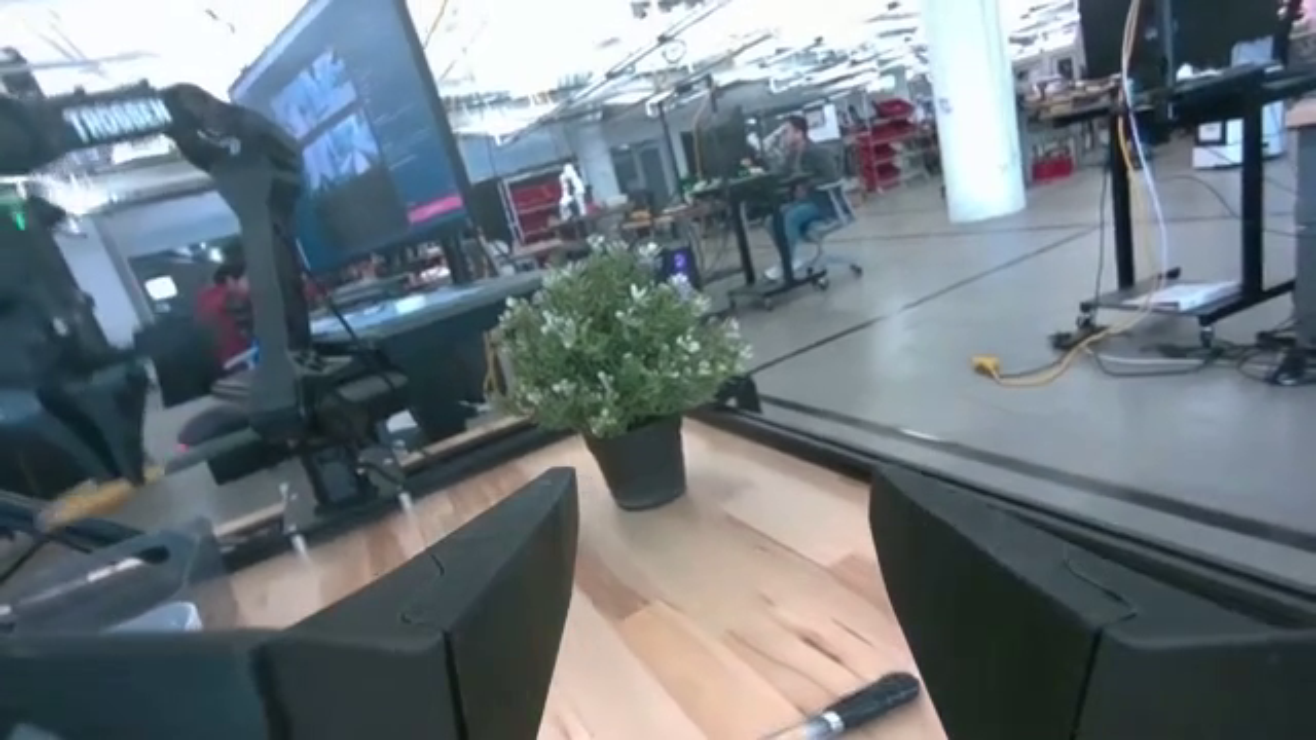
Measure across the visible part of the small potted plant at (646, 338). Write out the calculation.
True size ~ 14.7 cm
Edges: (568, 429), (691, 288)
Apparent size = sqrt((691 - 568)**2 + (429 - 288)**2) = 187 px
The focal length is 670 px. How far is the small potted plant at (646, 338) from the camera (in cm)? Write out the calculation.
Distance = focal length * true size / apparent size = 670 * 14.7 / 187 = 52.7 cm
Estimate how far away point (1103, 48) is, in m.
2.624
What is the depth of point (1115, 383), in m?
2.494
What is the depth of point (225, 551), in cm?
66.8
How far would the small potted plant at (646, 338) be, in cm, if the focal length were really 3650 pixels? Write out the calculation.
Distance = focal length * true size / apparent size = 3650 * 14.7 / 187 = 286.9 cm
